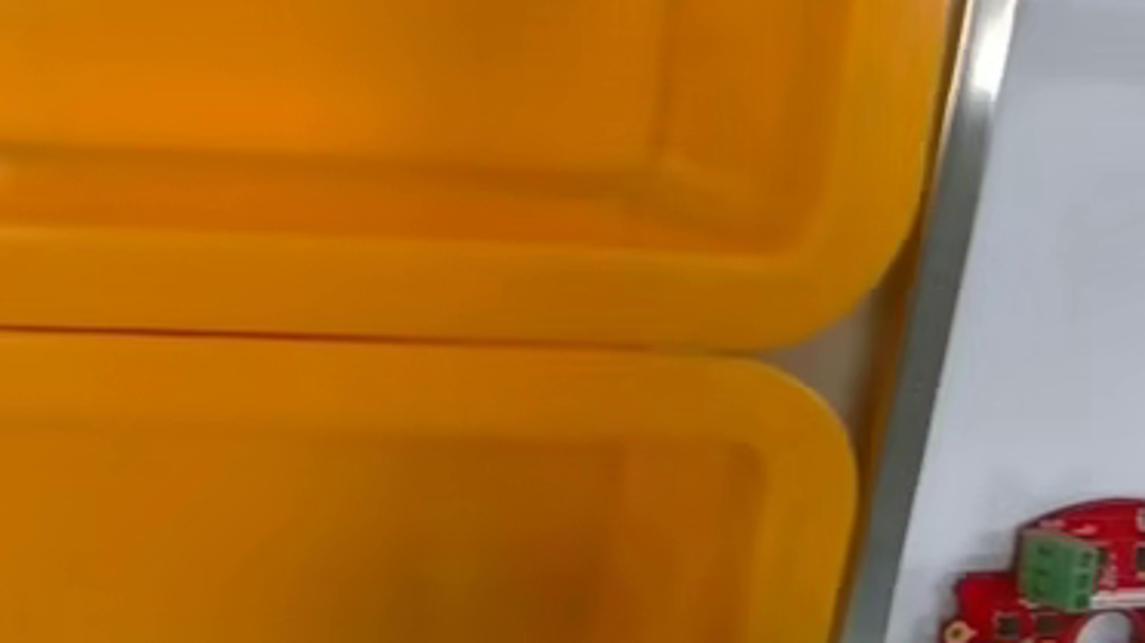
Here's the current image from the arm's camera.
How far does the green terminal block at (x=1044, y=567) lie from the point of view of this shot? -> 28.4 centimeters
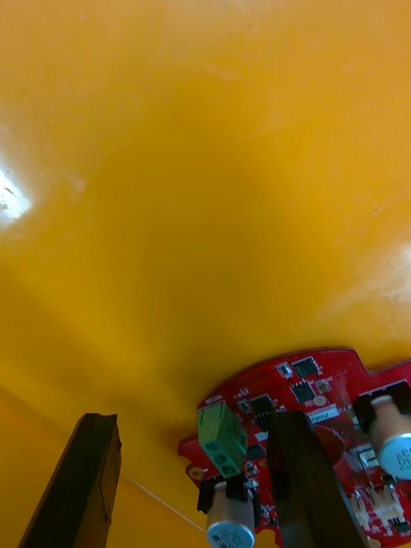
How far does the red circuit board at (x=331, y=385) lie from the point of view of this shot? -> 9.9 centimeters
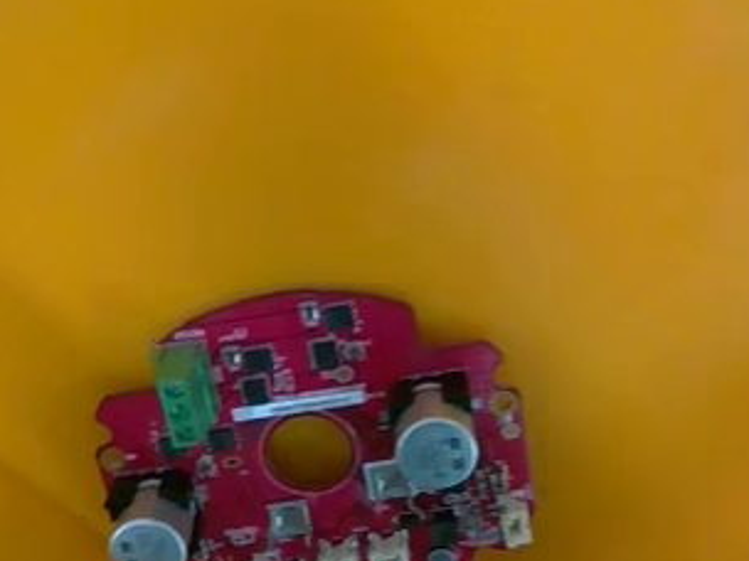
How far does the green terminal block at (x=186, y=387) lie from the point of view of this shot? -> 18.7 centimeters
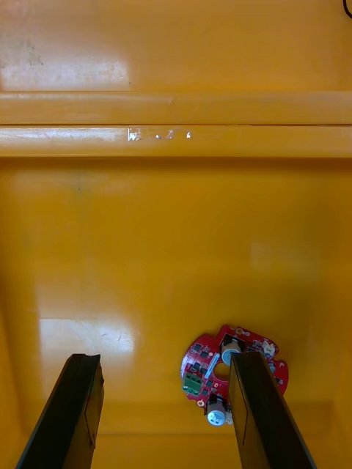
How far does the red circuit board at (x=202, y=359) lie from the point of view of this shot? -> 24.9 centimeters
